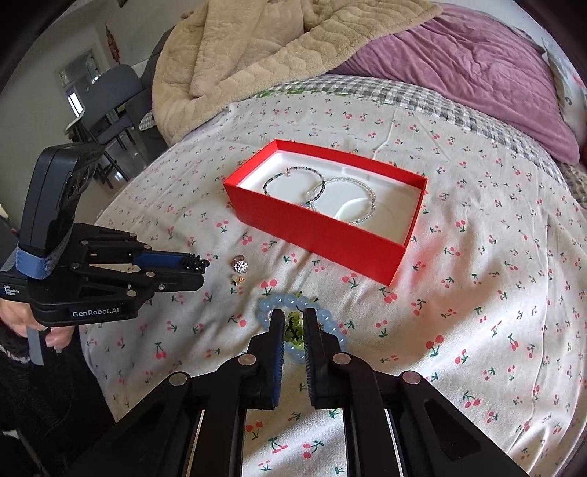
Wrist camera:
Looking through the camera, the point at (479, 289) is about 15.0 cm away.
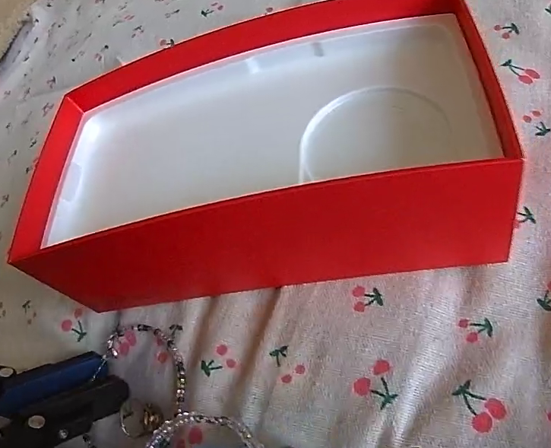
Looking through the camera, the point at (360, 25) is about 17.4 cm away.
